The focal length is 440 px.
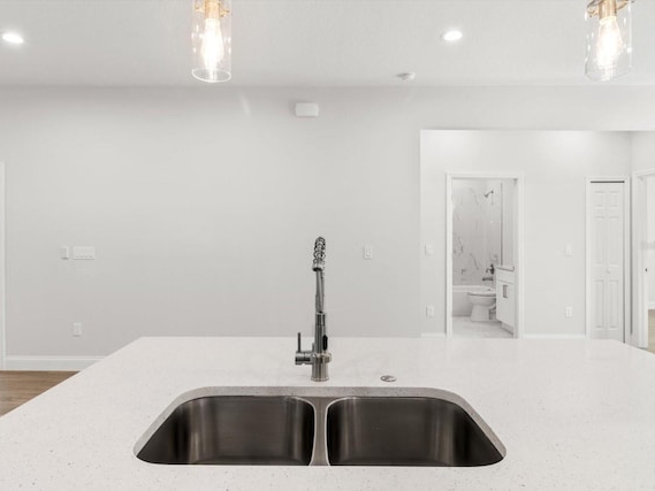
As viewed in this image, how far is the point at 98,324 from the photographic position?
3.95m

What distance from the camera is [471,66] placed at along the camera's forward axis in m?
3.45

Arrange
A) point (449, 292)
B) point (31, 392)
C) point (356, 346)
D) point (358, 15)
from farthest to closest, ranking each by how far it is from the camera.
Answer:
point (449, 292)
point (31, 392)
point (358, 15)
point (356, 346)

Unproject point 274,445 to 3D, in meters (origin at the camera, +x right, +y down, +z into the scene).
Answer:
(-0.14, 0.51, 1.12)

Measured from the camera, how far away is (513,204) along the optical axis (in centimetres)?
516

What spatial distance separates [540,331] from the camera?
507 centimetres

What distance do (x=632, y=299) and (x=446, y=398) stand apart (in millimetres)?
4823

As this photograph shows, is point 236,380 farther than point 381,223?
No

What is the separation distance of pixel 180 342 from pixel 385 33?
236cm

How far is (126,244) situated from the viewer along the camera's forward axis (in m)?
3.94

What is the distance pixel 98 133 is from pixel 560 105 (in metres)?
4.14

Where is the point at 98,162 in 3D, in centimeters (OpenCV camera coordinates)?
(-207, -75, 393)

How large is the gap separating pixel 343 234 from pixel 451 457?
293 cm

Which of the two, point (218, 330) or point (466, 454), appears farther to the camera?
point (218, 330)

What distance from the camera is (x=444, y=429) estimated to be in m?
1.11

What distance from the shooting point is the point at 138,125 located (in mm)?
3928

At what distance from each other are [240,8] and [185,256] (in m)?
2.19

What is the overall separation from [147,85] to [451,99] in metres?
2.70

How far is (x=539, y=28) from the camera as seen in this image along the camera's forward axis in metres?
2.82

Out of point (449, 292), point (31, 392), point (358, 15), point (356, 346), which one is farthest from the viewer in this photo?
point (449, 292)

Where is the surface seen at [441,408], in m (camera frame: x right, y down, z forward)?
(0.29, 0.41, 1.12)

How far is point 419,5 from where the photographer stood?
2543mm

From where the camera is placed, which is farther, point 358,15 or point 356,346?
point 358,15
